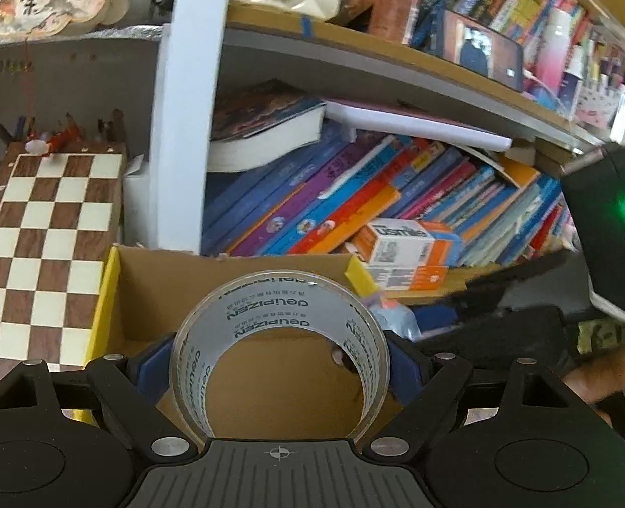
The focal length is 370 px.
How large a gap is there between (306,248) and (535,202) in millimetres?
423

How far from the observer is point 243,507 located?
0.144 ft

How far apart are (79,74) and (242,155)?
35.1cm

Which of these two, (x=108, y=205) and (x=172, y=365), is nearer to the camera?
(x=172, y=365)

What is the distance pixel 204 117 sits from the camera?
27.2cm

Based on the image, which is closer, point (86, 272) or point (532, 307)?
point (532, 307)

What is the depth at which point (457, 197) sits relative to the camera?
50.4 centimetres

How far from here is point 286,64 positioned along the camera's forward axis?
0.525 m

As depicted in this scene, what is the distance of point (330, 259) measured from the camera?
37.2 cm

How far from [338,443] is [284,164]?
0.382 m

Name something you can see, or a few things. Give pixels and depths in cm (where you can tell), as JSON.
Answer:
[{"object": "open cardboard box", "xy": [231, 272]}, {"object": "chessboard", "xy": [35, 267], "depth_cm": 25.9}]

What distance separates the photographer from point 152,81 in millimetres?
489

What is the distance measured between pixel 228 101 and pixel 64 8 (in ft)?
0.982

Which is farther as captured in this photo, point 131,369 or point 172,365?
point 172,365

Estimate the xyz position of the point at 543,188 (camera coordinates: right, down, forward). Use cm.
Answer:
(43.0, -11.7, 59.0)

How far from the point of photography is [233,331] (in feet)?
0.546

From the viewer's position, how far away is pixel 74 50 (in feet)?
1.382

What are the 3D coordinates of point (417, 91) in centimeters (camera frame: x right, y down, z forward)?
(18.5, -27.7, 58.3)
